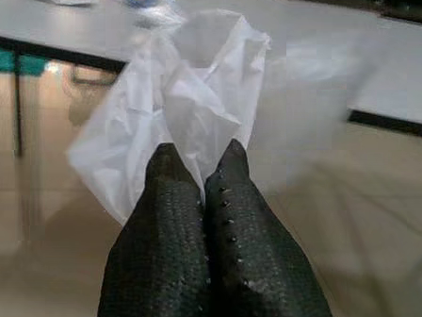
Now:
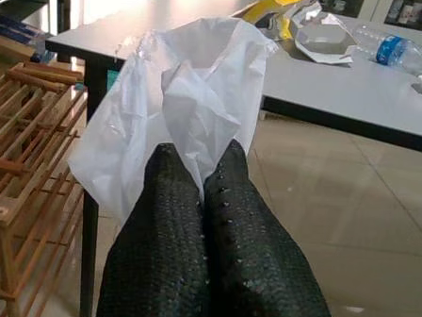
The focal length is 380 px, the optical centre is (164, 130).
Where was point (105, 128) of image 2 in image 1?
moved
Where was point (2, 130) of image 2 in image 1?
out of view
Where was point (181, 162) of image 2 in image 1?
on the gripper
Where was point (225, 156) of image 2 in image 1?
on the gripper
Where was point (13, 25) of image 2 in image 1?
out of view
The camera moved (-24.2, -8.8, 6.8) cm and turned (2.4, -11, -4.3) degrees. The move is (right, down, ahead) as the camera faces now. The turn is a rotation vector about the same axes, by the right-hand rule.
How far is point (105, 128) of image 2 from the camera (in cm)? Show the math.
Match in image 1: it moved, so can't triangulate
Estimated depth: about 12.6 cm
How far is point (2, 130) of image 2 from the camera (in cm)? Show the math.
Match in image 1: out of view, so can't triangulate
Estimated depth: about 74.1 cm
